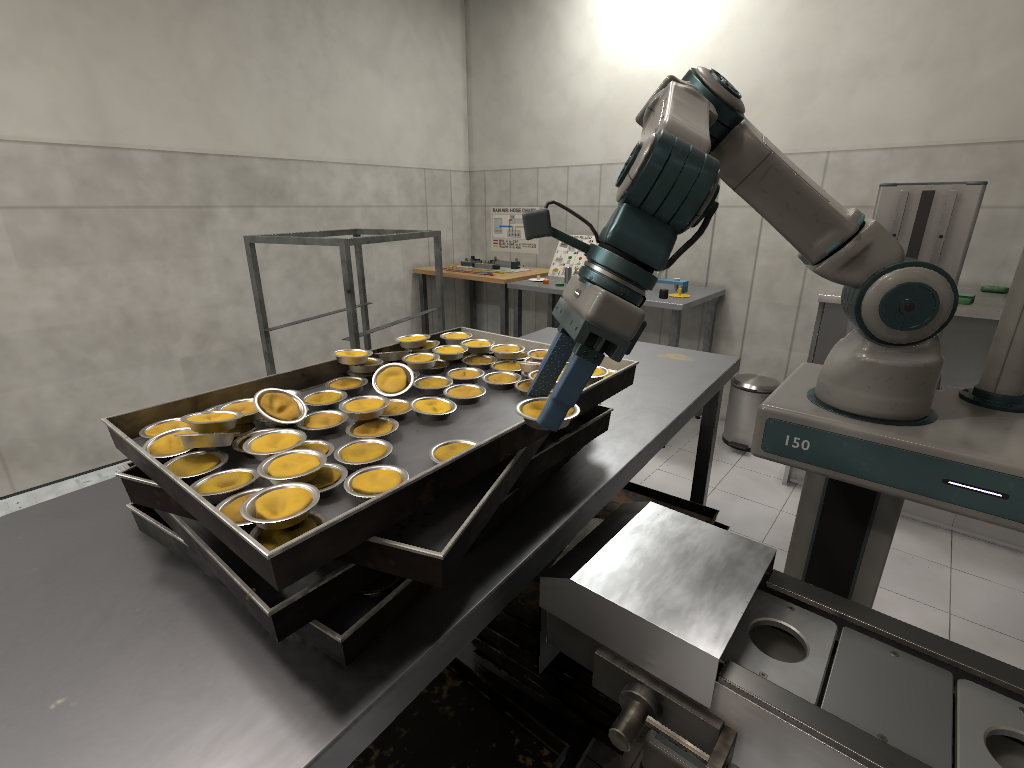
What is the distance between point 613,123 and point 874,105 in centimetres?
133.2

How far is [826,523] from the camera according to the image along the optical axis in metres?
1.002

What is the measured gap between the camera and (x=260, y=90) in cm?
266.3

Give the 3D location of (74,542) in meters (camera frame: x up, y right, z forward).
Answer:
(-0.198, -0.546, 0.629)

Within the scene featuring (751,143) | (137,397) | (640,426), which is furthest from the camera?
(137,397)

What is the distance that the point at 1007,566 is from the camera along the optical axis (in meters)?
1.858

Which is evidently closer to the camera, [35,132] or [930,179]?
[35,132]

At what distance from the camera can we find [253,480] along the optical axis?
0.499m

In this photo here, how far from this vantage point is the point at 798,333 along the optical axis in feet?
8.895

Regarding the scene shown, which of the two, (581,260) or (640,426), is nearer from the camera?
(640,426)

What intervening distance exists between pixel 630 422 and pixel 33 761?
2.835 ft

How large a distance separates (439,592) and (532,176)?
3431mm

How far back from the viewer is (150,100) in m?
2.322

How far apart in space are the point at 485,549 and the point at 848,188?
2688mm

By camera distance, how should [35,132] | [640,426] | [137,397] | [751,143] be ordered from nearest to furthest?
1. [751,143]
2. [640,426]
3. [35,132]
4. [137,397]

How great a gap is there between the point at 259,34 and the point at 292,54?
17.9cm

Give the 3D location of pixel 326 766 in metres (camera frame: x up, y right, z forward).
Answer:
(-0.299, -0.145, 0.394)

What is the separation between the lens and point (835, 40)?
2309 millimetres

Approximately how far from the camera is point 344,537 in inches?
16.73

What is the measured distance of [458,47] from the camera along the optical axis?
11.717 ft

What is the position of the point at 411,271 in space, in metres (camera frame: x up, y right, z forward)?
(0.819, -0.732, 3.671)

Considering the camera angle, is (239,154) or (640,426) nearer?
(640,426)

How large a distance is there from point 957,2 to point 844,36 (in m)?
0.385
